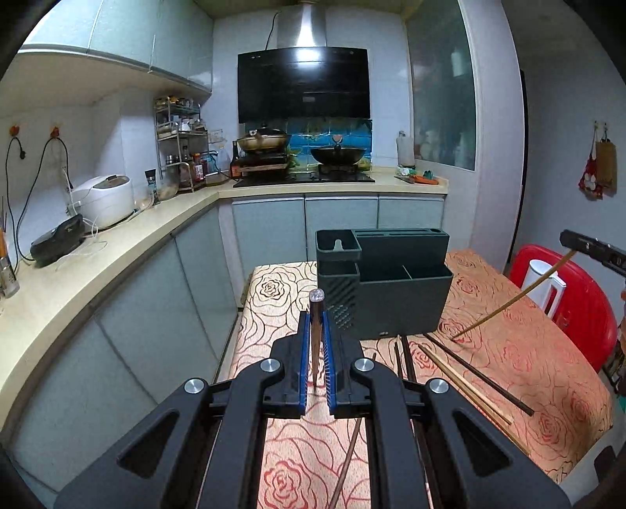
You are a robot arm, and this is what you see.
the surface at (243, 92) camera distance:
1.2 meters.
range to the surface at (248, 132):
1.5 meters.
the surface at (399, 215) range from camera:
1.2 meters.
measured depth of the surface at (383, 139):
1.5 meters.
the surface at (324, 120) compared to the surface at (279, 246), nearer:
The surface at (279, 246).
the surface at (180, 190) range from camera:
1.2 meters.
